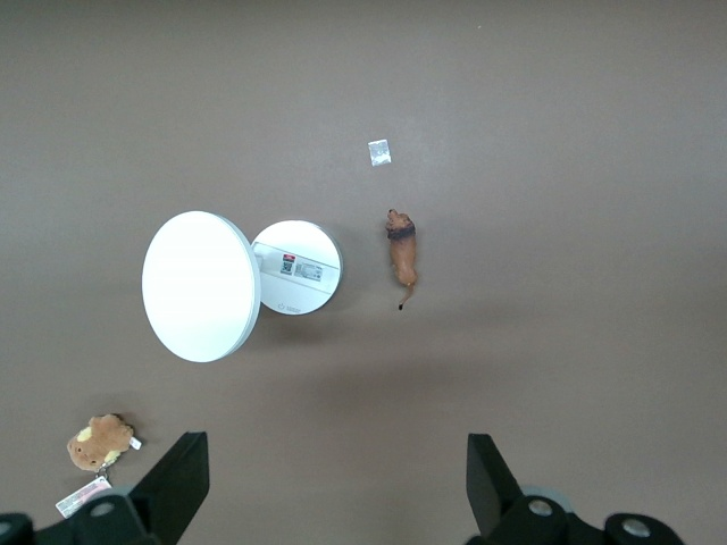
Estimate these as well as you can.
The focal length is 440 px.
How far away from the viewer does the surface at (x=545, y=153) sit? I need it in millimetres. 550 mm
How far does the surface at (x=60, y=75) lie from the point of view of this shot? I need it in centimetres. 55.6 cm
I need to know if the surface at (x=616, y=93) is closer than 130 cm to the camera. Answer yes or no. Yes
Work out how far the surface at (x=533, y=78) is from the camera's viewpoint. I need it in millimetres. 540 mm
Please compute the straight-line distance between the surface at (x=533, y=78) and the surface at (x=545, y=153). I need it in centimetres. 9.3 cm
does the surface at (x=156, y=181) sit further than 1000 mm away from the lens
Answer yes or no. No
